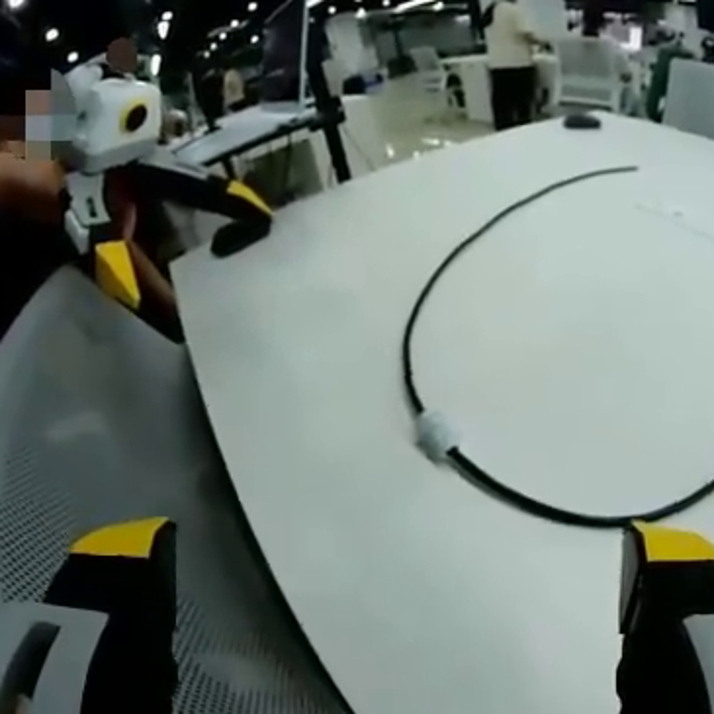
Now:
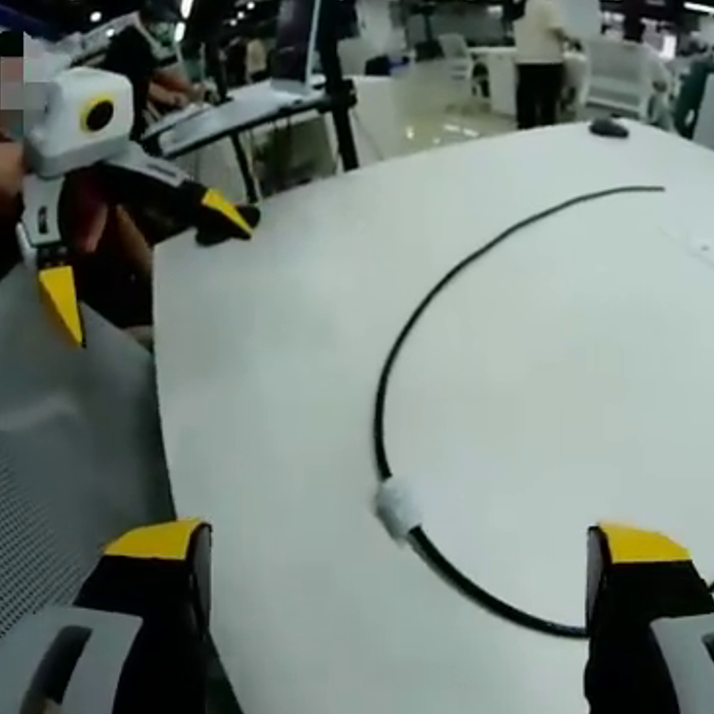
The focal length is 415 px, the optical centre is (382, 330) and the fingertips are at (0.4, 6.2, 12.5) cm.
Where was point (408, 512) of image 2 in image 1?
[446, 434]
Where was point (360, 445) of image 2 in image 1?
[392, 393]
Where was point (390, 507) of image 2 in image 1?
[428, 432]
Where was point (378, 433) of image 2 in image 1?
[408, 381]
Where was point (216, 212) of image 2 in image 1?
[241, 199]
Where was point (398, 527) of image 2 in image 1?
[436, 450]
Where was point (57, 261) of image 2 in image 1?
[110, 238]
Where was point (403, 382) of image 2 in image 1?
[424, 344]
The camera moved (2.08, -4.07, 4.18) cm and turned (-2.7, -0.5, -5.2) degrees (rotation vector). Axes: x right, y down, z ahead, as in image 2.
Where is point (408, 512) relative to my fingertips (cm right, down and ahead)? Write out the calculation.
Same point in image 1: (446, 434)
Lens distortion: too large to triangulate
Depth ≈ 20.7 cm
Right of the camera ≈ 1.4 cm
Down from the camera ≈ 9.7 cm
Offset = (right, down, depth) − fingertips = (1.4, 9.7, 20.7) − (0.4, 6.2, 12.5) = (1.0, 3.5, 8.2) cm
Between the fingers? no
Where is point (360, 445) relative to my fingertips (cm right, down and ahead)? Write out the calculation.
Same point in image 1: (392, 393)
Lens distortion: small
Without the rotation = (392, 393) rotated by (2.7, 0.5, 5.2) degrees = (391, 374)
Shift in y = 374 − 445 = -71 px
Pixels from centre = 374 − 330 = 44 px
Depth = (focal length × move down − pixels from centre × move ahead) ÷ shift = (415 × (-4.07) − 44 × 4.18) ÷ (-71) = (-1689.05 − 183.92) ÷ (-71) = -1872.97 ÷ (-71) = 26.4 cm
Right of the camera = (x − centre x) × depth ÷ focal length = (360 − 382) × 26.4 ÷ 415 = -1.4 cm
Down from the camera = (y − centre y) × depth ÷ focal length = (445 − 330) × 26.4 ÷ 415 = 7.3 cm
Offset = (right, down, depth) − fingertips = (-1.4, 7.3, 26.4) − (0.4, 6.2, 12.5) = (-1.8, 1.1, 13.9) cm
Between the fingers? no
